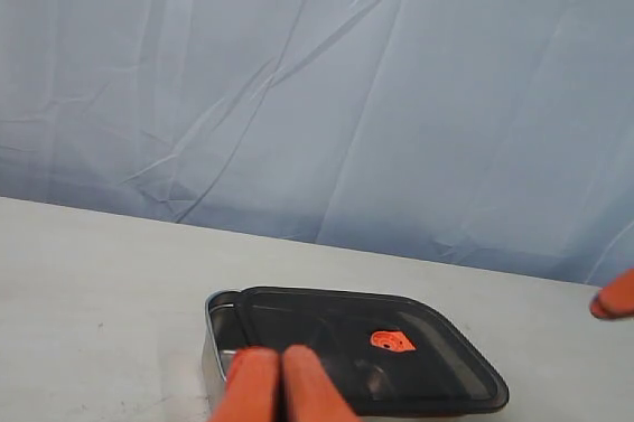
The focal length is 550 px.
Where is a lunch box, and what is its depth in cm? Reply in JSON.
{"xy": [217, 343], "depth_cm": 43.4}
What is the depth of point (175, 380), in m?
0.471
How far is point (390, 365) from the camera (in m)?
0.454
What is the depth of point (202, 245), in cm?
71.0
